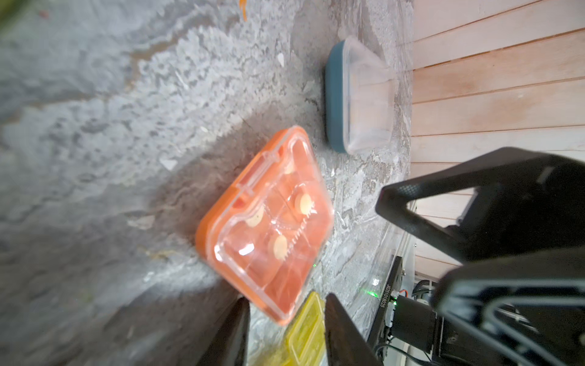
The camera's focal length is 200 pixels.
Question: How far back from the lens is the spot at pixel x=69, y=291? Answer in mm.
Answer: 53

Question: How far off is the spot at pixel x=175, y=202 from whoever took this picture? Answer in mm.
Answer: 71

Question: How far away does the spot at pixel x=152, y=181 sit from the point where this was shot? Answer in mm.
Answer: 66

